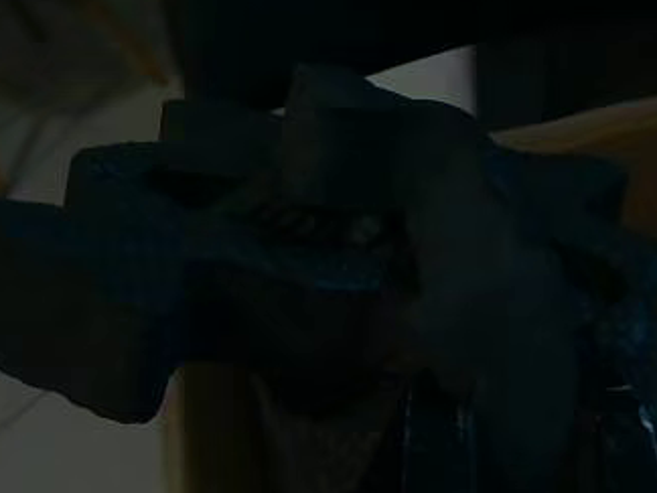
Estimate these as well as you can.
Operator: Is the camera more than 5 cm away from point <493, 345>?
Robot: yes
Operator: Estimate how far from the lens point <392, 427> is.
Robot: around 9.1 cm
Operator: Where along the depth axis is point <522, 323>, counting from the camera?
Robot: around 9.2 cm
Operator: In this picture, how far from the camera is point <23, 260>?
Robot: around 10.9 cm
